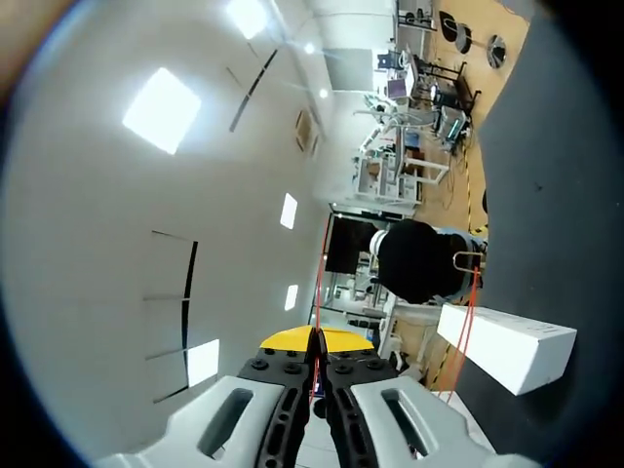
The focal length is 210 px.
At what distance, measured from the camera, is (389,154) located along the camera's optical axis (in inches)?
172.12

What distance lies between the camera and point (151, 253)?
1.28 m

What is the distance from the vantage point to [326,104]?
4533mm

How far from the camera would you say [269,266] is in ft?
11.56

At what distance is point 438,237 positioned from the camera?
1.02m

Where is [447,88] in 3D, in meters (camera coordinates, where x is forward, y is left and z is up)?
(1.574, -1.536, 1.782)

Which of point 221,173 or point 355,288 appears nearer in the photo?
point 221,173

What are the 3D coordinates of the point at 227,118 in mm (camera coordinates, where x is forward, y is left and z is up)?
(1822, 984, 1316)

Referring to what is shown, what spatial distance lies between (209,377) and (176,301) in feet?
4.46

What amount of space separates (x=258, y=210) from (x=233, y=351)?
7.278ft

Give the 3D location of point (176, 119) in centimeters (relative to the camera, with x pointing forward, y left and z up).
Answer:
(118.0, 115.2, 97.6)

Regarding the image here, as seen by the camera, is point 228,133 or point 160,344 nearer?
point 160,344

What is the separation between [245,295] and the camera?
113.19 inches

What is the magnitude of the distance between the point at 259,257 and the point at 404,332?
297.9 centimetres

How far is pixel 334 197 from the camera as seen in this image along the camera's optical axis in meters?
4.97

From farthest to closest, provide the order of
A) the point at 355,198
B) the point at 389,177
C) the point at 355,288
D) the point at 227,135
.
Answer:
the point at 355,198 > the point at 389,177 > the point at 355,288 > the point at 227,135

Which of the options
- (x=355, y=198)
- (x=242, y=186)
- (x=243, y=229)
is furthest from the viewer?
(x=355, y=198)

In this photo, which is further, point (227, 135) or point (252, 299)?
point (252, 299)

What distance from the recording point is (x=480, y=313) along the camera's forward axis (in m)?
0.24

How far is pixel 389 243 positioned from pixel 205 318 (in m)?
2.15

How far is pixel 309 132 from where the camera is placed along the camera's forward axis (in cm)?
407.9

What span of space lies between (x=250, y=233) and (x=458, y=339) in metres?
2.81

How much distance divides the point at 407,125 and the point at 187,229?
279.7cm
